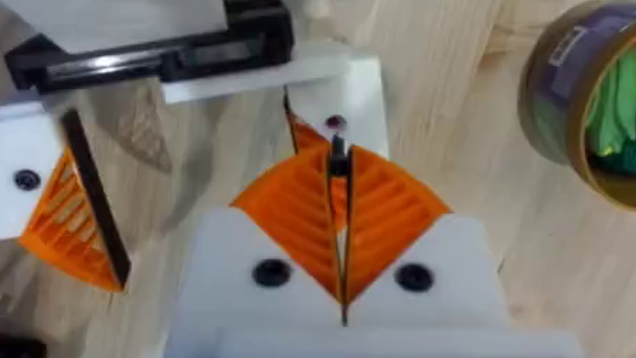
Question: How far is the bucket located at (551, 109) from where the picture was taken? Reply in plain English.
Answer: Seen from the camera, the bucket located at (551, 109) lies at a depth of 358 mm.

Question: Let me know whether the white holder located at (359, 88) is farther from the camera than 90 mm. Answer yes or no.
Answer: yes

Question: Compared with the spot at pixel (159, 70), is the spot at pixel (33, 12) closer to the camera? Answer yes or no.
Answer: yes

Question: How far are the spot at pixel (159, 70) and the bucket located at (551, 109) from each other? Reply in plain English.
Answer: The distance separating the spot at pixel (159, 70) and the bucket located at (551, 109) is roughly 280 mm.

